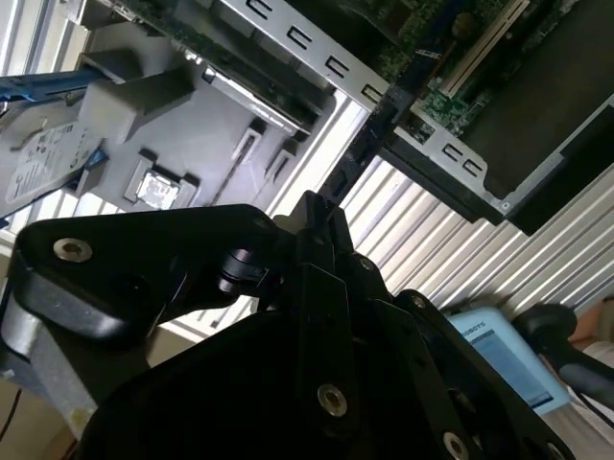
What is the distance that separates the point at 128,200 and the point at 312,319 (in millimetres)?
359

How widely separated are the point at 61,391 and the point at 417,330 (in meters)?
0.075

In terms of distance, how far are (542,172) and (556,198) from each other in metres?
0.018

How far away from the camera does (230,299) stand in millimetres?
104

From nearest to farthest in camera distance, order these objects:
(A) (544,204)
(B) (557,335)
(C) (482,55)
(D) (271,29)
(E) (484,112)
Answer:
(D) (271,29)
(A) (544,204)
(C) (482,55)
(E) (484,112)
(B) (557,335)

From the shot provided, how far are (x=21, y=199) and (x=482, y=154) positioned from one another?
359 mm

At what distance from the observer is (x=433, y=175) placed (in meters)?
0.228

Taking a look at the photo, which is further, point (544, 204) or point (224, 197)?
point (224, 197)

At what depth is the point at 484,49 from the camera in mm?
313

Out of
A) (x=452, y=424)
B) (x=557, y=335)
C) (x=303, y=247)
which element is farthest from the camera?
(x=557, y=335)

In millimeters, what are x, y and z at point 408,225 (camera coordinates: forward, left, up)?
(412, -111, 4)

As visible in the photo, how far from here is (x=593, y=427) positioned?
750mm

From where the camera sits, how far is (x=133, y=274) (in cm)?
7.4

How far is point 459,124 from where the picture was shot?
0.348 meters

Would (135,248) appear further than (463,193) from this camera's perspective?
No

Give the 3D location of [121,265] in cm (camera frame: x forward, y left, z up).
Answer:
(7.4, 3.6, -0.7)

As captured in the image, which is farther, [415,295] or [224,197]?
[224,197]

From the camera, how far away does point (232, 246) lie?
0.326 ft

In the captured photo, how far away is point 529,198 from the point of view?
0.709 feet

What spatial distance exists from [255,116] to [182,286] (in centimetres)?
28.6

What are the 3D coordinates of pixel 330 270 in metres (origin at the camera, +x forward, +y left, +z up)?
(0.103, -0.007, -0.011)

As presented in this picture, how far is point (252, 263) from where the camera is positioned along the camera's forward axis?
0.105 meters

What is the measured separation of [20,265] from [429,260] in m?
0.414
